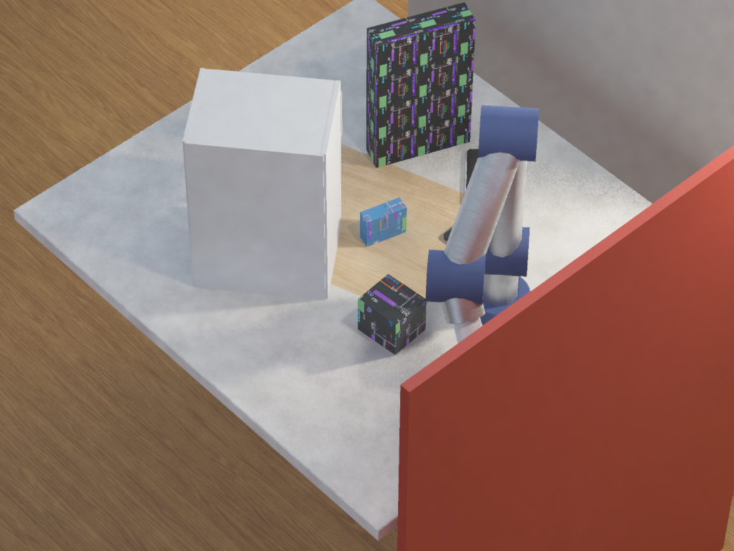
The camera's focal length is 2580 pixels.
The box at pixel (391, 314) has a depth from the camera of 4.46 m.
The distance from the camera to point (144, 223) is 4.72 m.
Point (385, 296) has a depth from the camera of 4.49 m.
Point (396, 284) has a depth from the camera of 4.51 m.
